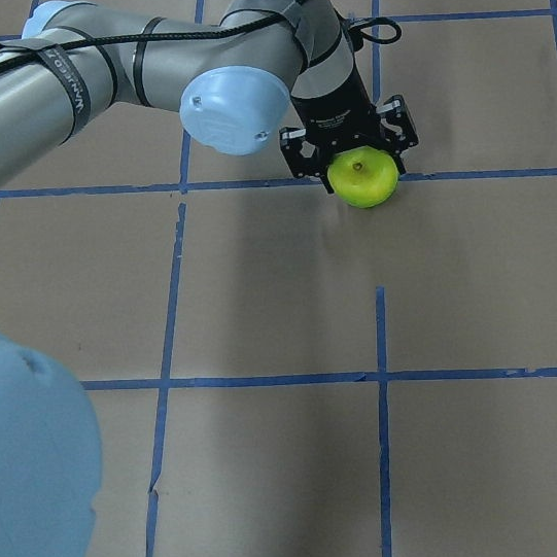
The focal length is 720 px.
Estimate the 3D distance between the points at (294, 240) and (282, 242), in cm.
1.5
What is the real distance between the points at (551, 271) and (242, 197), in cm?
37.8
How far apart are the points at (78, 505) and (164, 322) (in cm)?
55.6
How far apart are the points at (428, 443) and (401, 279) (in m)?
0.181
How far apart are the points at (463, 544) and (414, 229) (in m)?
0.339
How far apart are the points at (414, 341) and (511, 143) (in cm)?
27.8
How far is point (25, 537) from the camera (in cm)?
25.3
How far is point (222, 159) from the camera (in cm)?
90.7
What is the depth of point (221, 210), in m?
0.876
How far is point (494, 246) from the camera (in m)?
0.838
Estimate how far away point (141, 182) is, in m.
0.902
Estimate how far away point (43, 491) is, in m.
0.261
